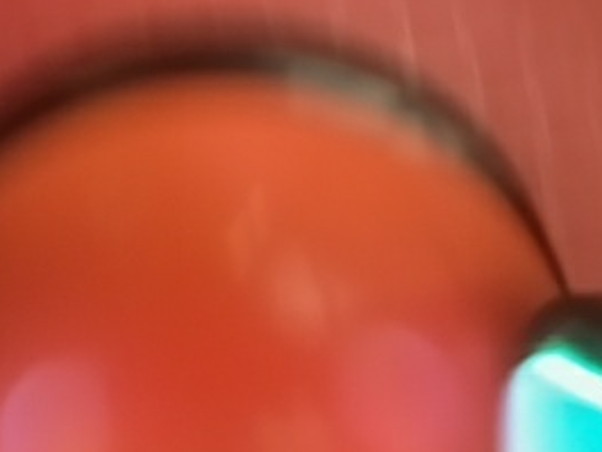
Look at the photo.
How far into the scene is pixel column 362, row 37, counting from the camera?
approx. 10 cm
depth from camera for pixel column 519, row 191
approx. 11 cm
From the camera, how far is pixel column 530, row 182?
approx. 11 cm
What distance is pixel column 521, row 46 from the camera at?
approx. 11 cm
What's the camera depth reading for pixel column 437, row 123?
approx. 11 cm
